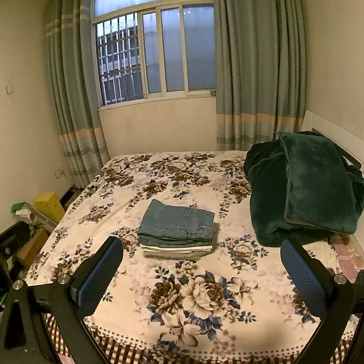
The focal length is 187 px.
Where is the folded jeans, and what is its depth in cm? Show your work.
Location: (177, 220)
Edges: (142, 218), (212, 232)
Size in the image = √((212 - 142)² + (232 - 218)²) = 71 px
Actual size ≈ 31.2 cm
Depth = focal length × actual size / size in the image = 187 × 31.2 / 71 = 82.2 cm
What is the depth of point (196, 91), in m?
1.70
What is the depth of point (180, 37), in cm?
141.8
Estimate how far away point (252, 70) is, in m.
1.39
